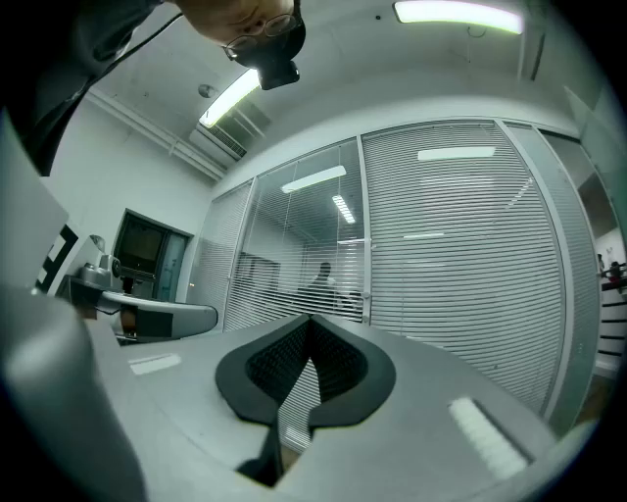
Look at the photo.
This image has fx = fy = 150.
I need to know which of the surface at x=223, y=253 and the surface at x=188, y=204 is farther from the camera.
The surface at x=188, y=204, it's more distant.
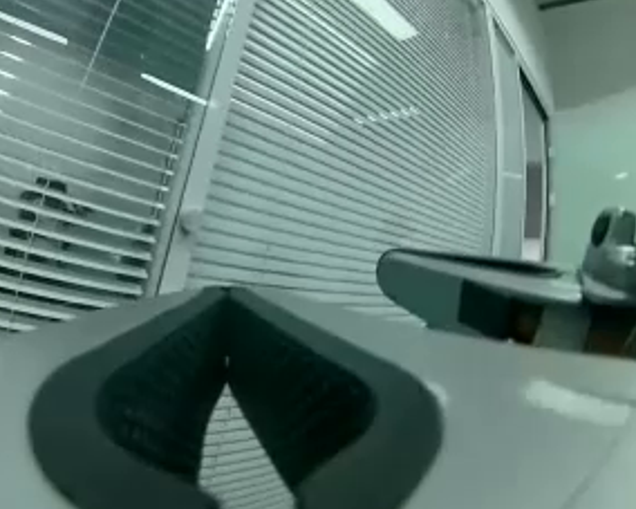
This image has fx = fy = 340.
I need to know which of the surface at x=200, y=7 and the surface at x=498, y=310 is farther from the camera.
The surface at x=200, y=7, it's more distant.
